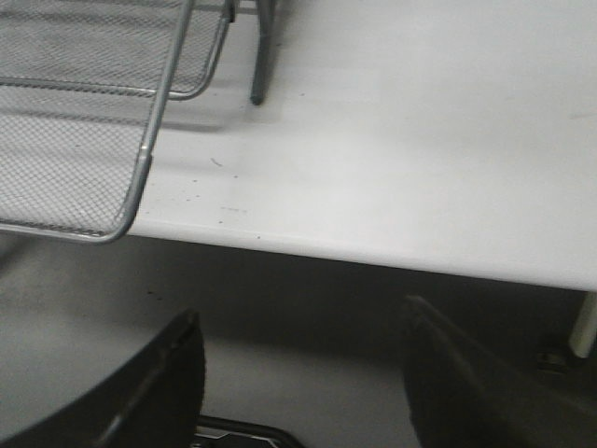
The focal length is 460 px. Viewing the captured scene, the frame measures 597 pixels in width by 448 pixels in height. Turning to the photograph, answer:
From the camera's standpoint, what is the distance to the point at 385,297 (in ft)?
3.376

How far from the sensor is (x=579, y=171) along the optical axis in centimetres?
32.7

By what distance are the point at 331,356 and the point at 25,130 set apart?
30.89 inches

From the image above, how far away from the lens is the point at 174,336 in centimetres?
9.5

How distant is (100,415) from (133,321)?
43.39 inches

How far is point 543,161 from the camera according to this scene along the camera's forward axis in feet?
1.090

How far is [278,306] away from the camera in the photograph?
1.051m

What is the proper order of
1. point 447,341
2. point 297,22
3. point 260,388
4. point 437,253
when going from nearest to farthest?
1. point 447,341
2. point 437,253
3. point 297,22
4. point 260,388

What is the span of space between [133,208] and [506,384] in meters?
0.202

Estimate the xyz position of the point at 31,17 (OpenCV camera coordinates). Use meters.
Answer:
(-0.240, -0.178, 0.421)

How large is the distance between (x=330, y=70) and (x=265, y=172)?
4.01 inches

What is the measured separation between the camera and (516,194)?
32.7 cm

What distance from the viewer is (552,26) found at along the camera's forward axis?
366 mm

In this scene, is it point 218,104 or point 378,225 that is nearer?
point 378,225

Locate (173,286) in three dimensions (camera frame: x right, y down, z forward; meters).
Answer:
(-0.293, 0.174, 1.100)

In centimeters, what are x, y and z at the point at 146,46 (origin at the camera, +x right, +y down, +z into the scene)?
(-12.6, -14.2, 39.3)

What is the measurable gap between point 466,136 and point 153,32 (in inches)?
10.75

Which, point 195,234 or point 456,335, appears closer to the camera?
point 456,335

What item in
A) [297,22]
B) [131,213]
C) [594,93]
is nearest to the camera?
[131,213]

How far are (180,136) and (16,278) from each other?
102.2 cm

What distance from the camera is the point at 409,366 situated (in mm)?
105

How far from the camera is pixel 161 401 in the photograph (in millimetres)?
81

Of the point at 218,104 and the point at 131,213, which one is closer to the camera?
the point at 131,213
